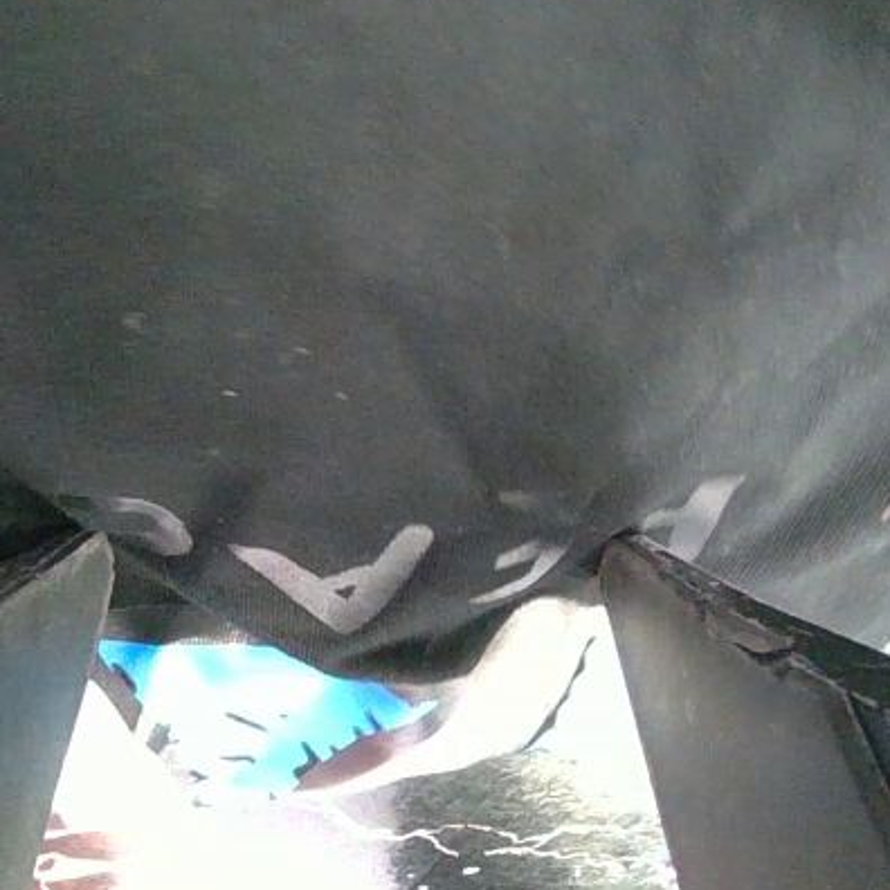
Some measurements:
Quick one: is the black cloth seen at (452, 234) leftward of the tool tip?
Options: Yes | No
No

From the fingertips, how far forward (along the gripper axis) is the black cloth seen at (452, 234)?
Options: 1.3 inches | 0.8 inches | 2.1 inches
0.8 inches

